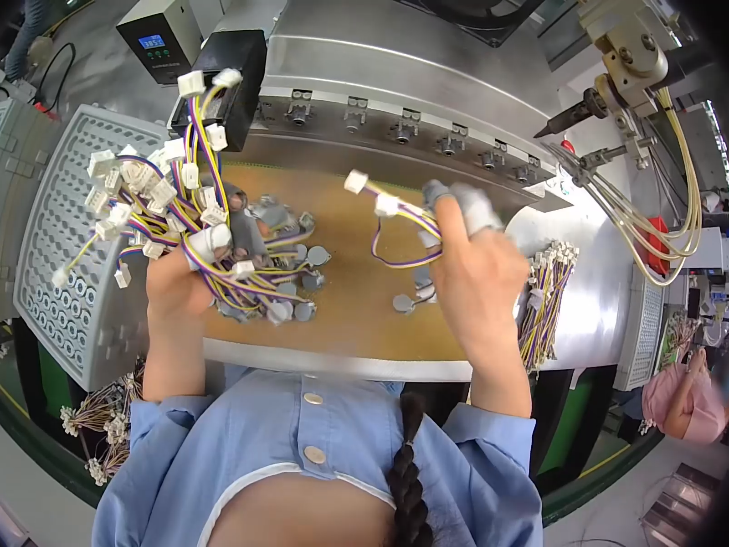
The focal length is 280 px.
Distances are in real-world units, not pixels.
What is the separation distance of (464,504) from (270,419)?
0.613ft

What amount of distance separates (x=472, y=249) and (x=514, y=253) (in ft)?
0.121

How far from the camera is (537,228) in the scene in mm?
512

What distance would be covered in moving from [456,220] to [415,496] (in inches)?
8.44

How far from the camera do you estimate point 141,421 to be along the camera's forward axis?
0.186 meters

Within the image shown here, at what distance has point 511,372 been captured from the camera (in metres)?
0.235

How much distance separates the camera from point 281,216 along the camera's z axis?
26.8cm

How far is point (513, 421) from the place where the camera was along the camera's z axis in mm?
257

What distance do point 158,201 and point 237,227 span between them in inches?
2.06

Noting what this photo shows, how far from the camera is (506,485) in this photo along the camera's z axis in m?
0.176

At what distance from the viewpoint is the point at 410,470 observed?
0.185m

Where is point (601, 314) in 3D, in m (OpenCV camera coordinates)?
(1.933, 0.311, 1.631)

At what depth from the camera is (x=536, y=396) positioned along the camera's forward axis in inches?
31.94

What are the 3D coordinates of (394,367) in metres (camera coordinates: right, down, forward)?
(0.042, 0.130, 0.371)

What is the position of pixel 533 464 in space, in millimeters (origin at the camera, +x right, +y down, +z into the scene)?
(664, 716, 729)

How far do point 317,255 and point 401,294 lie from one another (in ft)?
0.392

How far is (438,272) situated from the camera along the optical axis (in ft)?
0.674
